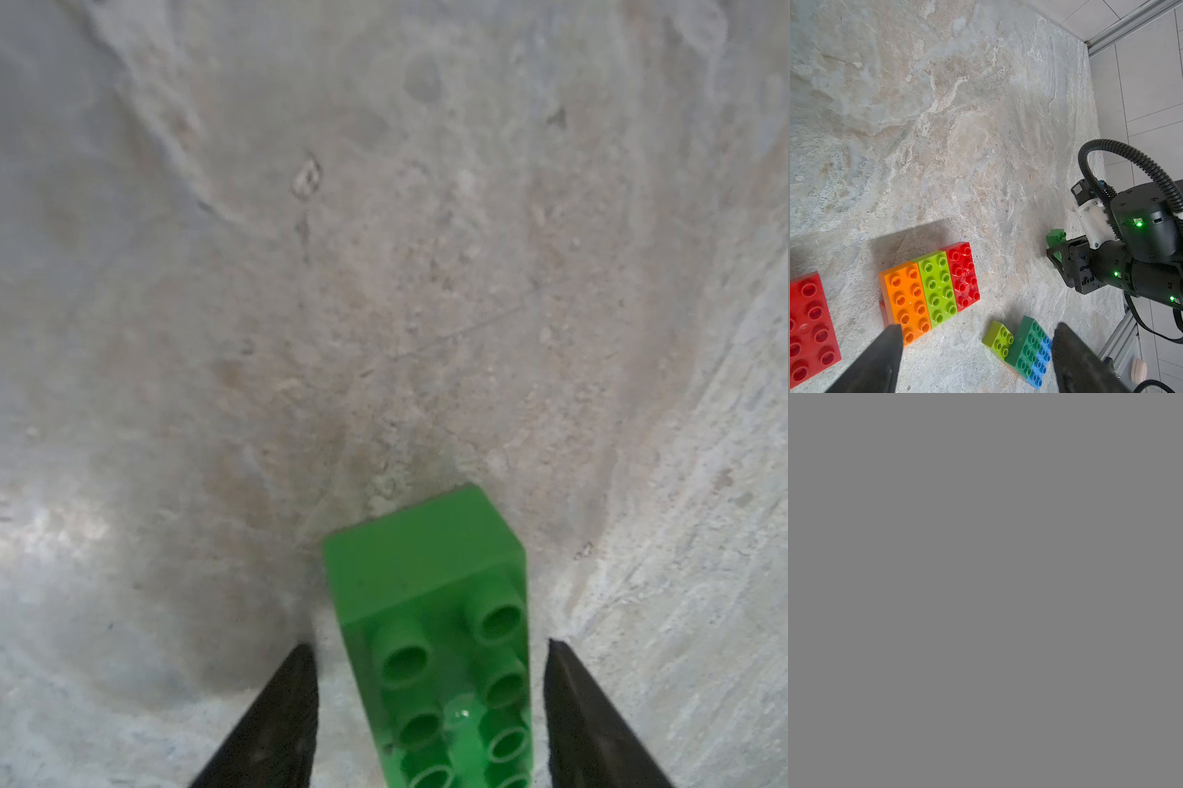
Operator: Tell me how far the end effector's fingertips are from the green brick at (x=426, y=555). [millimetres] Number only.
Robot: 31
